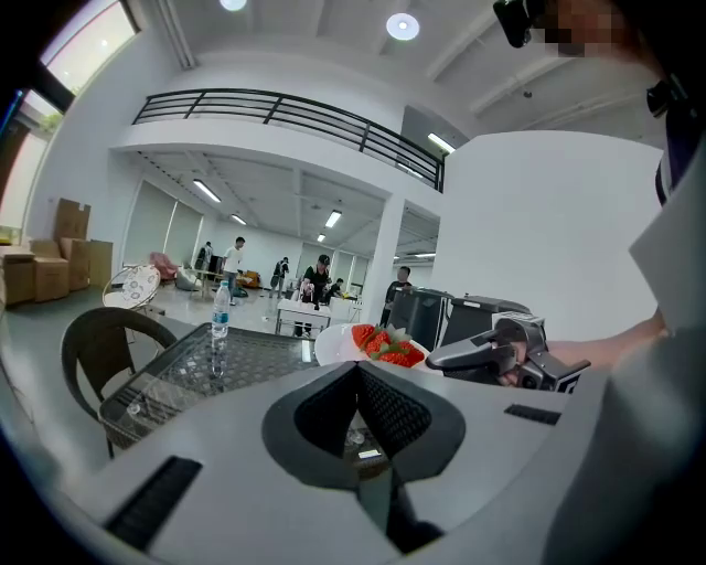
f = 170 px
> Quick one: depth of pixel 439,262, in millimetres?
2290 millimetres.
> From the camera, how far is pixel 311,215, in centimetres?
434.1 centimetres.
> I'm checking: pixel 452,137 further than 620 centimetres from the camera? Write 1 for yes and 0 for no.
0
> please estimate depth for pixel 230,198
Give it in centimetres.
345.6 centimetres.
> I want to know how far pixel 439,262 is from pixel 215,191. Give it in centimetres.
508.0 centimetres.
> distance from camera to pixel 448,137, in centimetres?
348.3 centimetres.
